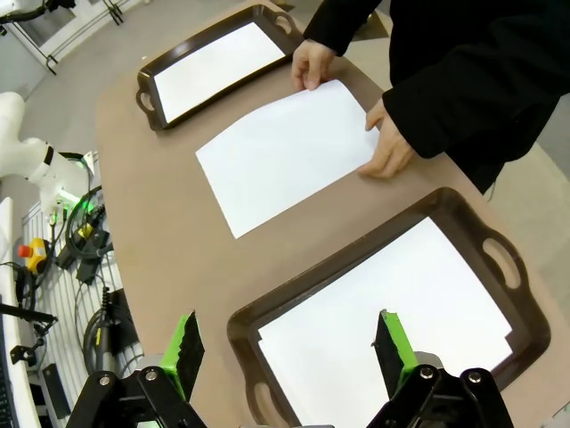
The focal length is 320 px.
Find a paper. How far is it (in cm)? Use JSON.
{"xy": [299, 143], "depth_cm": 55.1}
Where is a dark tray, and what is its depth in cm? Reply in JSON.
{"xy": [276, 24], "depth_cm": 70.3}
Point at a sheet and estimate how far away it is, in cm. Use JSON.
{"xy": [244, 51], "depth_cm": 68.5}
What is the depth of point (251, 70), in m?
0.648
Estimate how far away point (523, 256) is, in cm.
35.9
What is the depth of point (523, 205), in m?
1.223
